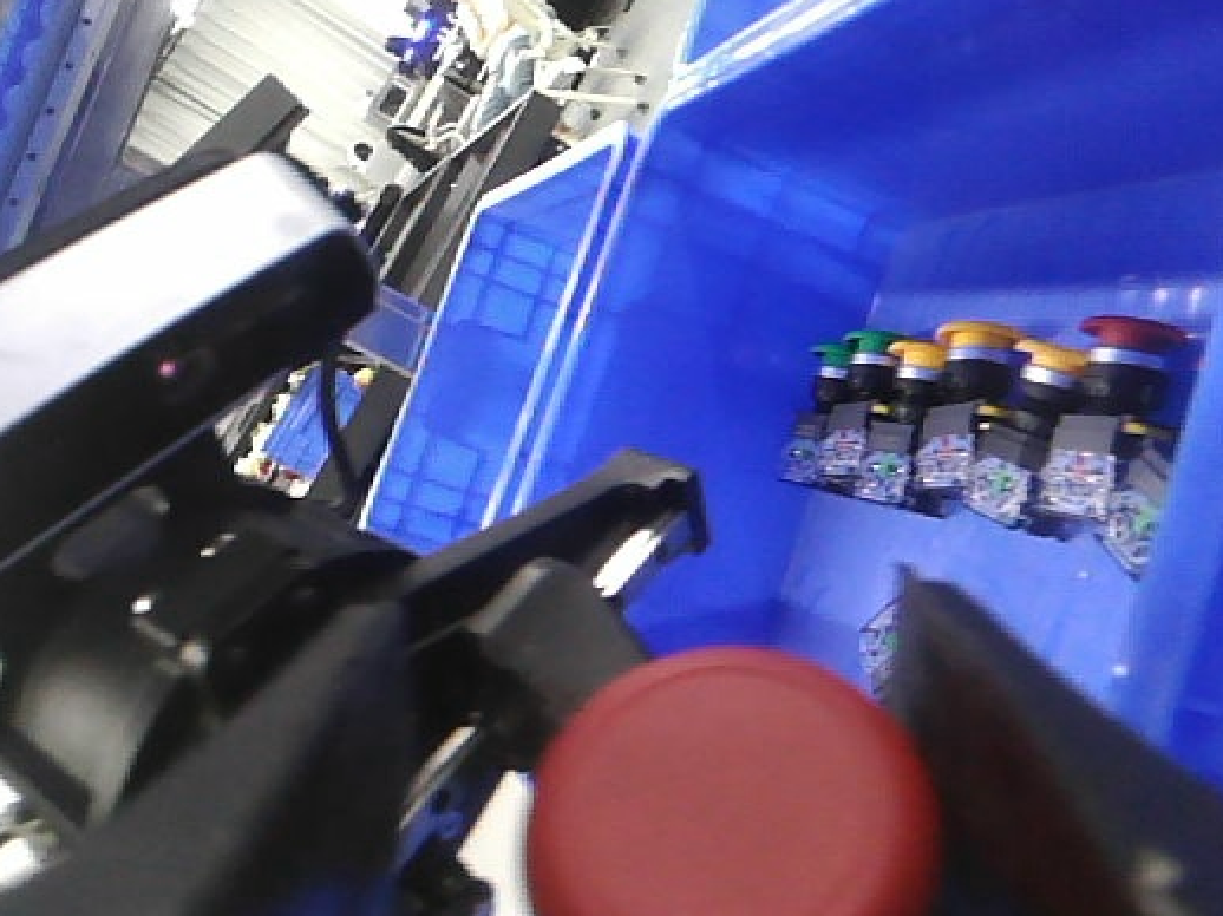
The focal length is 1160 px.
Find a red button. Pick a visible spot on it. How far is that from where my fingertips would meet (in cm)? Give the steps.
Where the fingertips would meet: at (652, 679), depth ≈ 11.7 cm
Red button: at (733, 806), depth ≈ 9.9 cm
Ahead = object depth − fingertip depth = 9.9 − 11.7 = -1.8 cm
Right of the fingertips ≈ 0.6 cm
Down from the fingertips ≈ 0.6 cm
Straight-line distance = √(ahead² + right² + down²) = √((-1.8)² + 0.6² + 0.6²) = 2.0 cm
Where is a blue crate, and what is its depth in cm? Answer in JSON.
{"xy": [449, 470], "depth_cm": 100.3}
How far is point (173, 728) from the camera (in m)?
0.164
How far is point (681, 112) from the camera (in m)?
0.580
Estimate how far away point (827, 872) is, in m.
0.093
